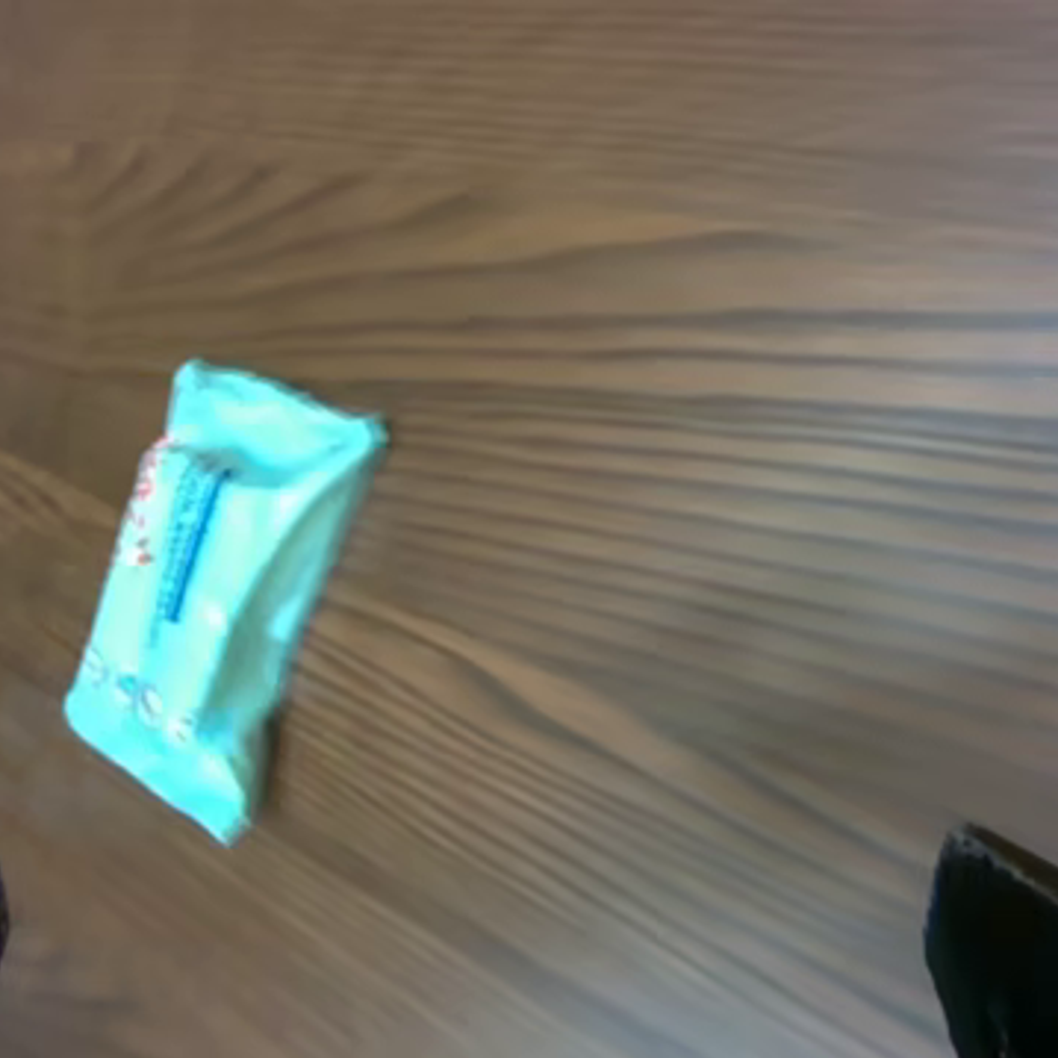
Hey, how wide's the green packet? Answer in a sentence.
That'd be about 6.3 cm.
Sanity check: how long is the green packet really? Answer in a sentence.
I make the green packet about 12.9 cm.
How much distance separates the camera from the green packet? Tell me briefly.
Somewhere near 27.7 cm.
